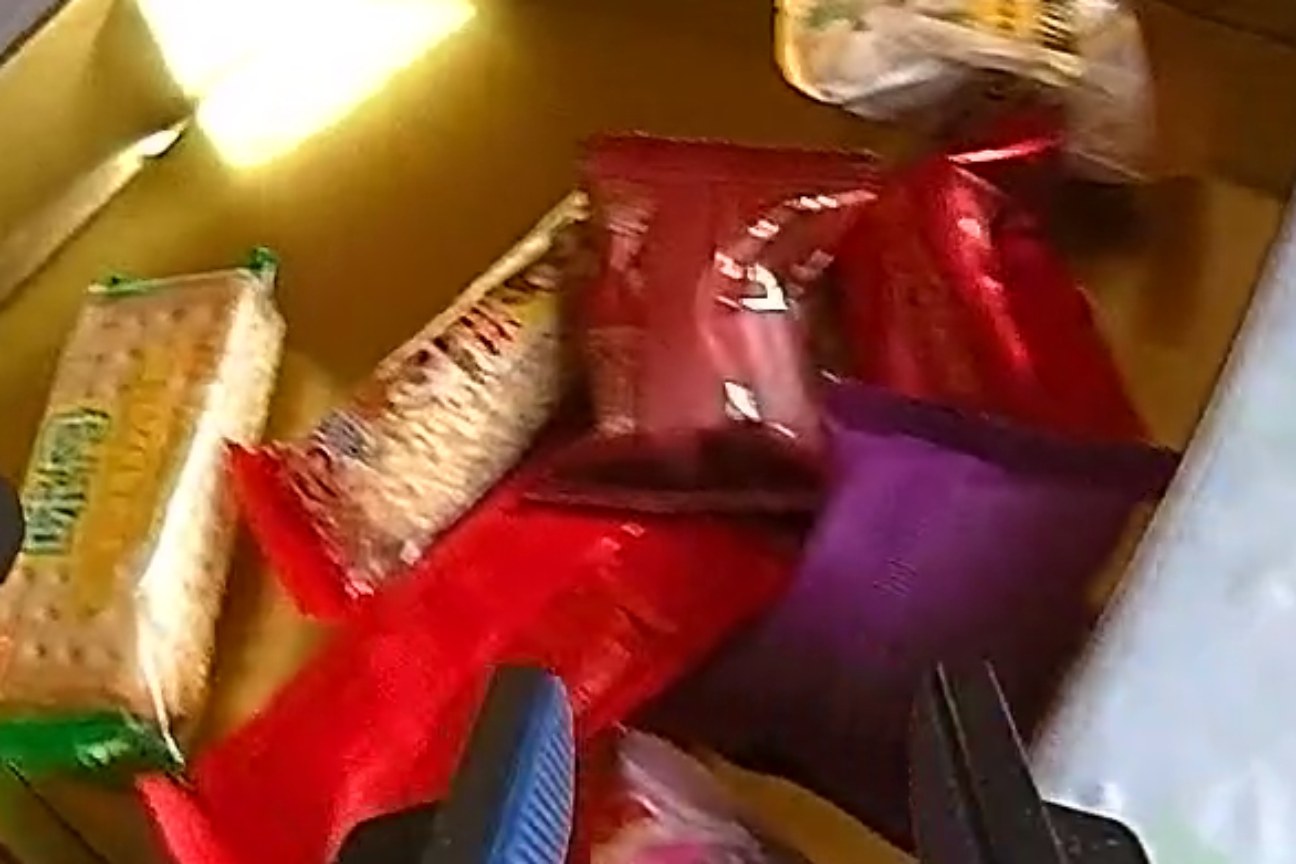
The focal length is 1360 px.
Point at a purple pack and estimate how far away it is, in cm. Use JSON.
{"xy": [925, 564], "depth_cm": 18.9}
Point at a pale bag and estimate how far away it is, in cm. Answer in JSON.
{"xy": [947, 45], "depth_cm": 24.7}
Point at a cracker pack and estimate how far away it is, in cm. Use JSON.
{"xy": [118, 509], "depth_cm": 23.2}
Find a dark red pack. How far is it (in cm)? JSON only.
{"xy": [715, 321], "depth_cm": 22.4}
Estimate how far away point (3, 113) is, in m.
0.296
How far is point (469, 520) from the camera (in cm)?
23.1
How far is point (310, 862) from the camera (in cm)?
19.3
